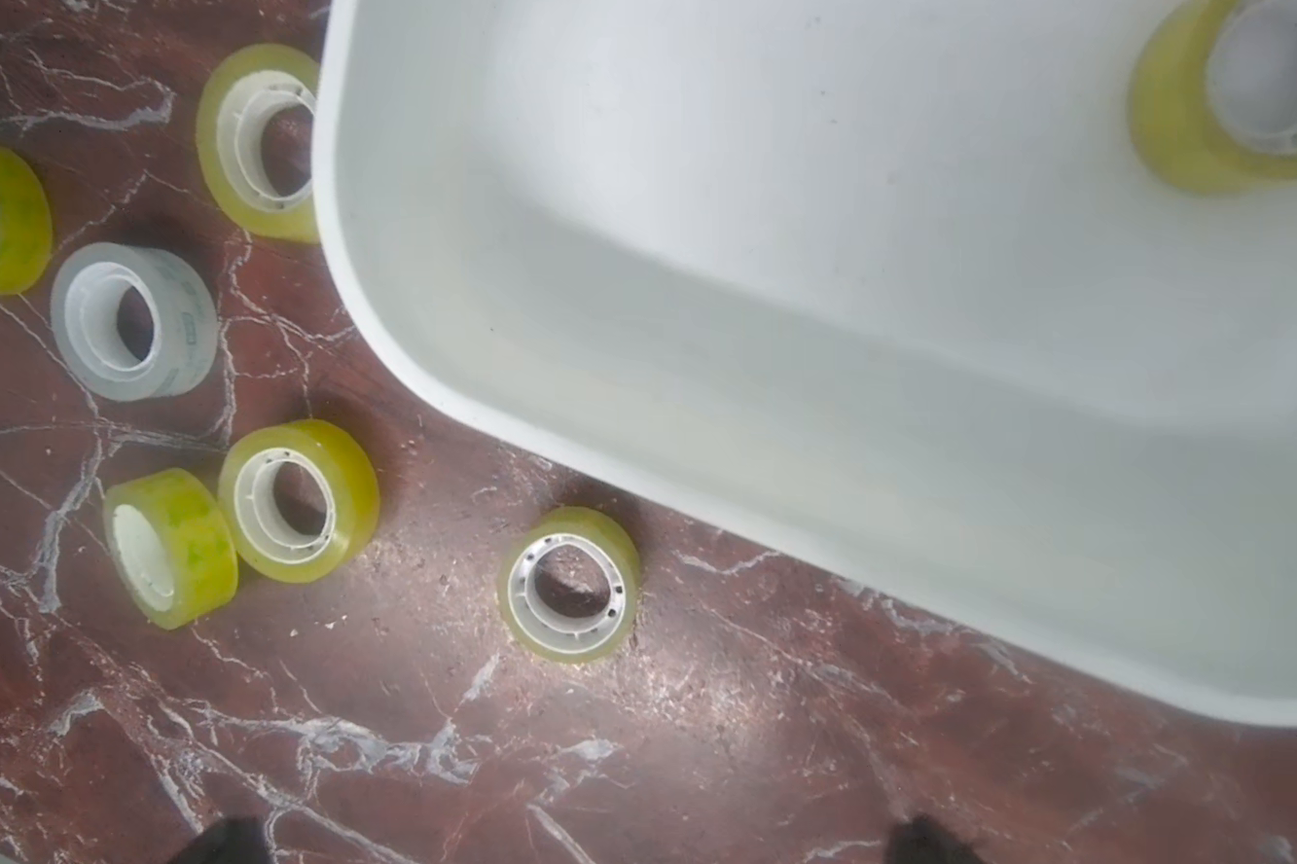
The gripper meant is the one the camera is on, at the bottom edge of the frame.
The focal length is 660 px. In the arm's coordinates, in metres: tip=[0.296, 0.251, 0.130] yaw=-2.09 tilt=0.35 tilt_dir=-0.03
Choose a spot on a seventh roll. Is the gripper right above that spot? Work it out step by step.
Seventh roll: at (1284, 54)
Going straight down, the gripper lands at: (632, 602)
Offset right in the image ≈ 0.145 m
Offset up in the image ≈ 0.133 m
Image right, in the arm's axes = (cos(yaw), sin(yaw)) = (cos(-2.09), sin(-2.09)) = (-0.496, -0.868)
Image up, in the arm's axes = (-sin(yaw), cos(yaw)) = (0.868, -0.496)
Move = offset right × image right + offset up × image up = 0.145 × (-0.496, -0.868) + 0.133 × (0.868, -0.496) = (0.044, -0.192) m
New position = tip + move = (0.296, 0.251) + (0.044, -0.192) = (0.340, 0.059) m
Length of the move = √(0.044² + (-0.192)²) = 0.197 m
Lined up (within 0.02 m)? 0.197 ≥ 0.02, so no
